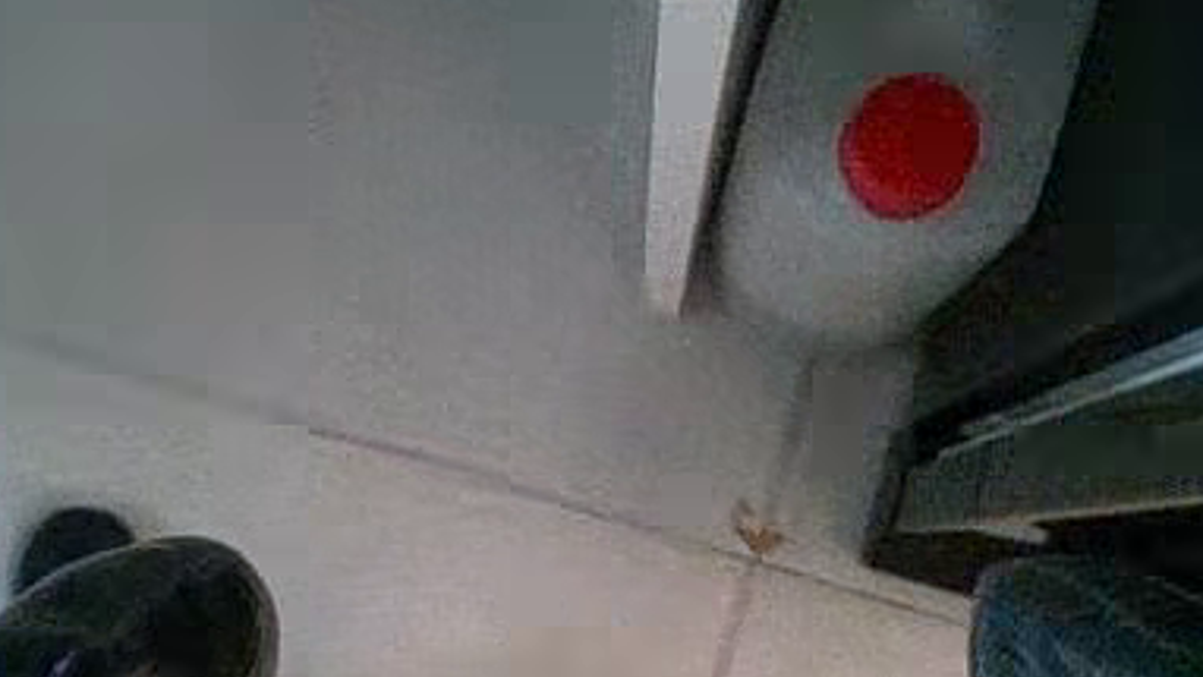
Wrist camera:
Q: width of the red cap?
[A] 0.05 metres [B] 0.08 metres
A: A
